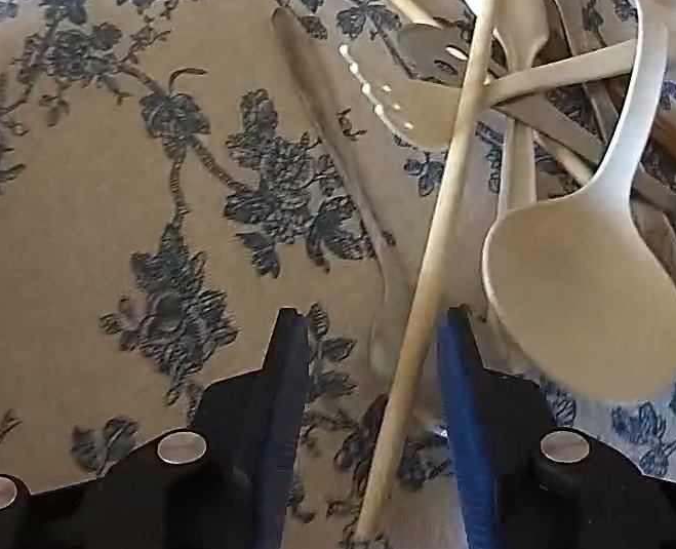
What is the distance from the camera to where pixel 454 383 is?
4.07 inches

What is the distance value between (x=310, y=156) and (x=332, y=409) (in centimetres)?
6.9

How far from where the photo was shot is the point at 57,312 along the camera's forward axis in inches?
5.78

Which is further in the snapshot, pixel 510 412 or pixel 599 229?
pixel 599 229

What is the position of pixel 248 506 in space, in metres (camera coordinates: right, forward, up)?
(-0.012, 0.077, -0.030)

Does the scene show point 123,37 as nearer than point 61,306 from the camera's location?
No

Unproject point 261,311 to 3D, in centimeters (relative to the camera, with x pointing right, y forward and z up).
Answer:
(-1.8, 15.0, -0.9)

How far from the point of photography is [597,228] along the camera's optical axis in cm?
15.0

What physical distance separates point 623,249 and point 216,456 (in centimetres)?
11.3

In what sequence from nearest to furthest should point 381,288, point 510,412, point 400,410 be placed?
point 510,412, point 400,410, point 381,288

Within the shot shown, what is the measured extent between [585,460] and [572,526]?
0.011m

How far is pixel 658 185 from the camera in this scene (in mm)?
168

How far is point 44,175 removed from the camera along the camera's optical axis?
0.162m

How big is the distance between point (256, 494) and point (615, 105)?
0.161 metres

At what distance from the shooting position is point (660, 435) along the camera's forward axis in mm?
143

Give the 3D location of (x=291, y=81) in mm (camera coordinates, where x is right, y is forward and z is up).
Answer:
(-14, 182, 57)

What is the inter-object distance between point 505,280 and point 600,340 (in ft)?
0.081

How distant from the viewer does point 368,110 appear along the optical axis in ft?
0.586

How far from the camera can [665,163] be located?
7.04 inches

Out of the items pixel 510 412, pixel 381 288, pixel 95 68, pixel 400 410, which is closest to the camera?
pixel 510 412

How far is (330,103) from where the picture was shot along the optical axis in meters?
0.179

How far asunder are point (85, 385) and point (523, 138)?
5.15 inches
